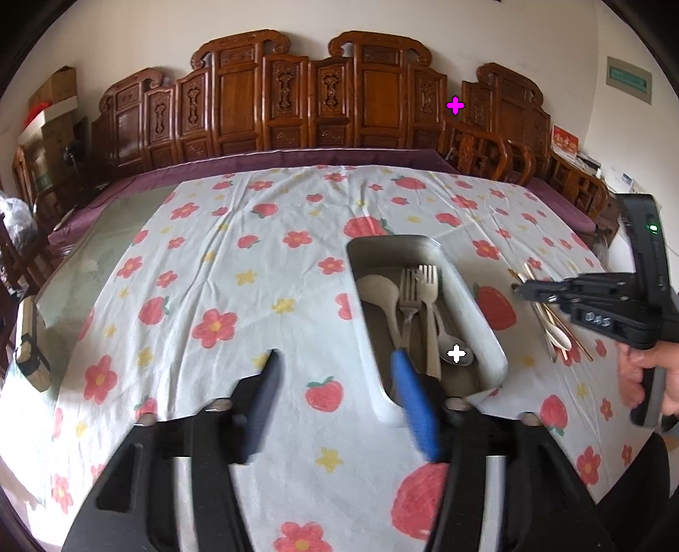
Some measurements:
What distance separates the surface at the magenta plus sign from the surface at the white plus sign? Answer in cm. Roughly 140.1 cm in a straight line.
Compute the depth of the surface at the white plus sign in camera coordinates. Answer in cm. Close to 23.4 cm.
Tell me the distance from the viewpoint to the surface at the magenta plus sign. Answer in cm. It's about 103.4 cm away.
